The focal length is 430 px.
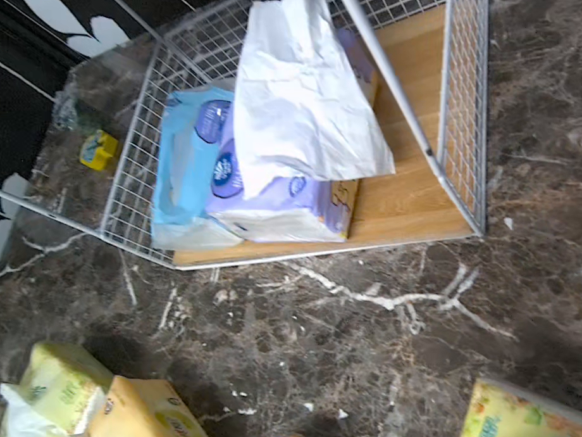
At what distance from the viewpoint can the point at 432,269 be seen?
277 mm

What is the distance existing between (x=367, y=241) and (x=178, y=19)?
51.4cm

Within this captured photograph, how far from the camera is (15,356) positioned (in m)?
0.59

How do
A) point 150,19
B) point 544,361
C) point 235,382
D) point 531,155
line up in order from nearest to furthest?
point 544,361 < point 531,155 < point 235,382 < point 150,19

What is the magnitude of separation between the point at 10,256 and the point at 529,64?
724 mm

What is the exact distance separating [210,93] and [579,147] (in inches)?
12.33

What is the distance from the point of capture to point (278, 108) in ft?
0.95

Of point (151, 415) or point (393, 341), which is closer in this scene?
point (393, 341)

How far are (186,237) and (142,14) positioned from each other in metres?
0.49

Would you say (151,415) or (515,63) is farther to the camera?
(151,415)

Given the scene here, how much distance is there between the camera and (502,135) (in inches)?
11.08

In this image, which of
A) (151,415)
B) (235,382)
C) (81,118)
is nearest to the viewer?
(151,415)

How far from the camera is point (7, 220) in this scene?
78.0cm

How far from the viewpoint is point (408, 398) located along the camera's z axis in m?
0.26

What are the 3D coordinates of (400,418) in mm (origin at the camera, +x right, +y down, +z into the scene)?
(70, 119, 254)

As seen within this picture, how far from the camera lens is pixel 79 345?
1.673 feet

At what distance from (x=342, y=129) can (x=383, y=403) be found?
16.9 cm

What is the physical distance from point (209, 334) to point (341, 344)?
0.14 meters

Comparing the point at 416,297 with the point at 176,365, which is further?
the point at 176,365

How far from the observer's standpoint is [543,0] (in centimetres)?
30.0

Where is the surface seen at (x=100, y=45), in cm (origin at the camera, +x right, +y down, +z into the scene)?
(-31.0, -26.7, 82.2)

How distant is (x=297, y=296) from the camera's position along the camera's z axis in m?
0.34

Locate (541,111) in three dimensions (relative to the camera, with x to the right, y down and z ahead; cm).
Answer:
(17.1, -6.8, 27.0)
